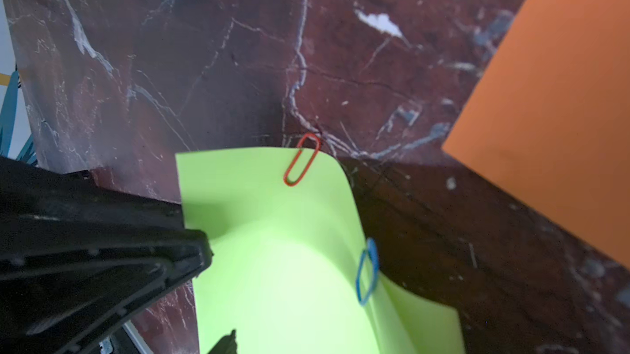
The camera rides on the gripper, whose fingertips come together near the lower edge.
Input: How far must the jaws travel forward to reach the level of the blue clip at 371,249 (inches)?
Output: about 0.8 in
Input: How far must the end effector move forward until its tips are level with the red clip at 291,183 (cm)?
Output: about 4.0 cm
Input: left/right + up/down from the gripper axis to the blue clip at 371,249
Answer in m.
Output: 0.011 m right, then 0.022 m up
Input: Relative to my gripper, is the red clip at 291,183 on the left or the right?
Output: left
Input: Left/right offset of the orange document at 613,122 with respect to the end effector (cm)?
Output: 5.6 cm right
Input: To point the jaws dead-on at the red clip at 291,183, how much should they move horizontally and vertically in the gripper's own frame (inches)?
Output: 0.7 in left, then 1.4 in up
